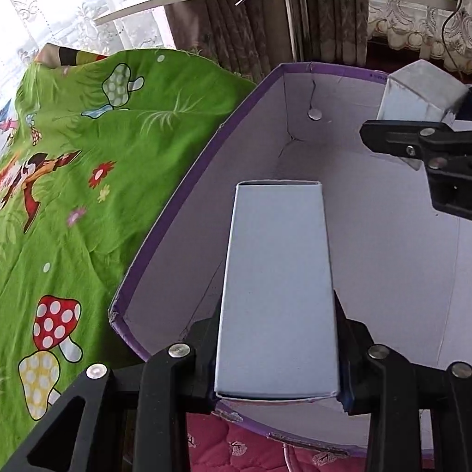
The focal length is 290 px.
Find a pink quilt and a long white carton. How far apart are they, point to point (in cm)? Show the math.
Pink quilt: at (245, 467), depth ≈ 14.3 cm
Long white carton: at (277, 287), depth ≈ 8.8 cm
Offset across the image ≈ 15.1 cm
Depth offset = 14.3 - 8.8 = 5.5 cm
Total distance = √(offset across the image² + depth offset²) = √(15.1² + 5.5²) = 16.1 cm
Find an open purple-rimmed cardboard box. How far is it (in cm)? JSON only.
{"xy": [171, 236], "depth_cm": 19.9}
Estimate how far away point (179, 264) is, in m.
0.21
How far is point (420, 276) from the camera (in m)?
0.25
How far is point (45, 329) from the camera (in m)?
0.16
